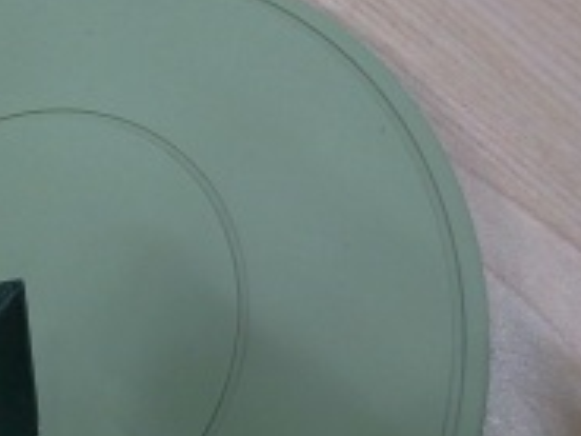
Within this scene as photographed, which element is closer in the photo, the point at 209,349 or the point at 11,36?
the point at 209,349

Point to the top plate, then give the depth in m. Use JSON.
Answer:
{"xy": [115, 206], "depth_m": 0.130}

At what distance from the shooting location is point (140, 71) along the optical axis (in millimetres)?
140

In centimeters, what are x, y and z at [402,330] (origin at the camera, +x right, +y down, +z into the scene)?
(1.9, 1.9, 11.6)

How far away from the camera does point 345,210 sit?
0.408ft

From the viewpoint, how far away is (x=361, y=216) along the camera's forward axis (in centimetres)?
12.4

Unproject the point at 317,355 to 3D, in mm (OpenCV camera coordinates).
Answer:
(4, 23, 115)

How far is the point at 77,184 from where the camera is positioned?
13.3 cm

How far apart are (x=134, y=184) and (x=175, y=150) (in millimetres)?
10

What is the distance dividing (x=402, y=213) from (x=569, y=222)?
1.24 inches

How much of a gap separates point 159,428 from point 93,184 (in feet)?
0.160

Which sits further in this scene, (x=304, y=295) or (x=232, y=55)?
(x=232, y=55)

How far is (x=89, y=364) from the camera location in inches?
4.68

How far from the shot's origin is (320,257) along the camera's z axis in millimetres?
121

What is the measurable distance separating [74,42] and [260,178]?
0.169 ft

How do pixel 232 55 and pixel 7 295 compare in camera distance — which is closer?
pixel 7 295

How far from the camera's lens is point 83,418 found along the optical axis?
11.5 cm

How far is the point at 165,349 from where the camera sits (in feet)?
0.388
